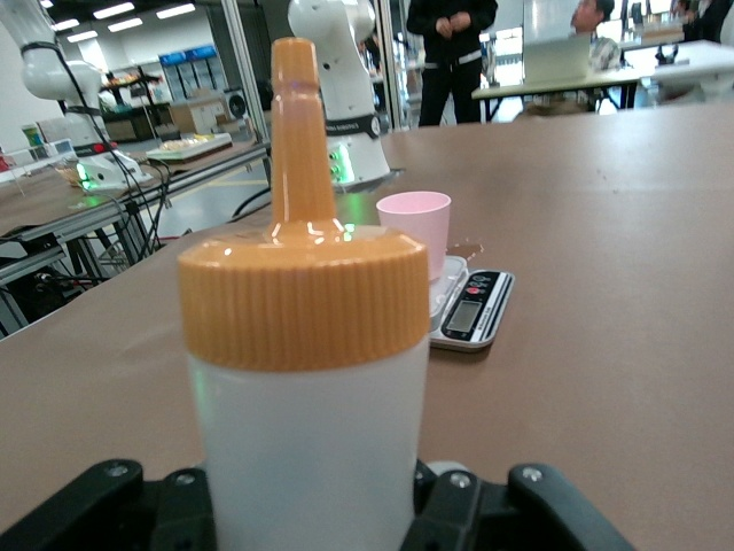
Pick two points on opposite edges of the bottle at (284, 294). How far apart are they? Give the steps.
Real size ≈ 4.8 cm
Endpoints: (180, 294), (428, 294)
Apparent size = 428 - 180 = 248 px
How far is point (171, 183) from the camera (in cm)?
150.3
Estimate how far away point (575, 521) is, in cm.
8.7
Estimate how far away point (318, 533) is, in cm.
8.5
